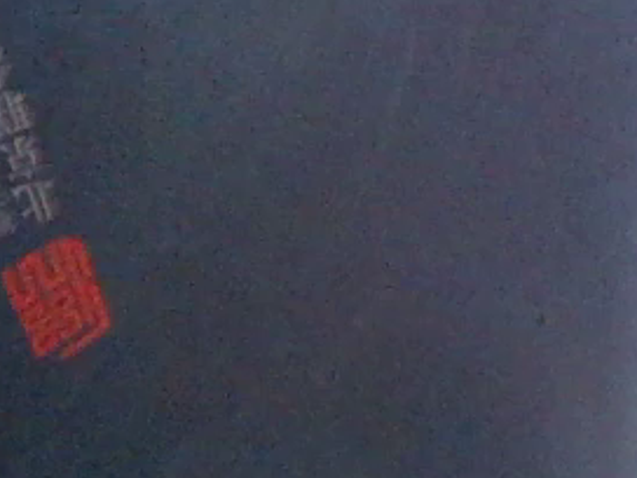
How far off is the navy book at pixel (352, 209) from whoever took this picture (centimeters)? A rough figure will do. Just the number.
8

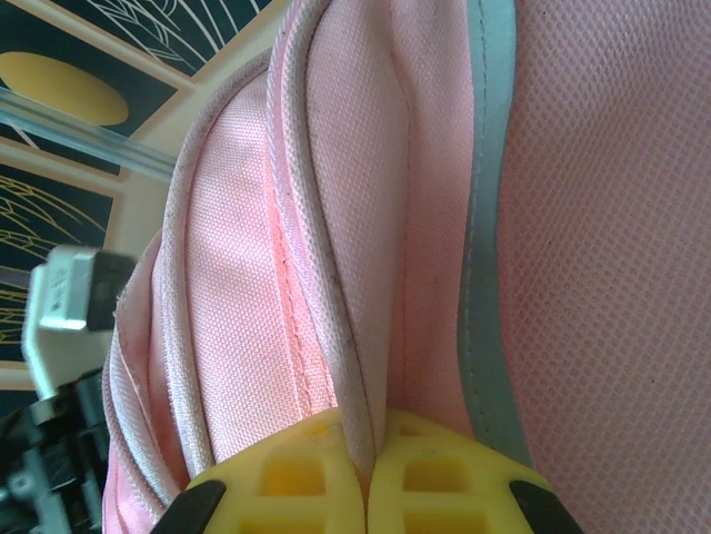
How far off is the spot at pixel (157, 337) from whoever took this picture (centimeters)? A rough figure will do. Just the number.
11

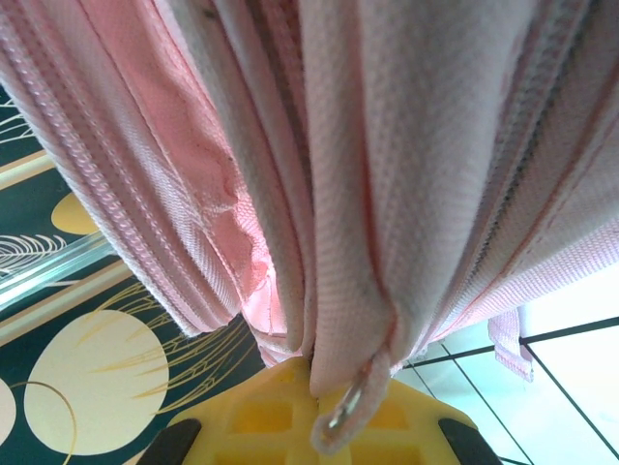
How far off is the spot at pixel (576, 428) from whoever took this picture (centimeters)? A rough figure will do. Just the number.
23

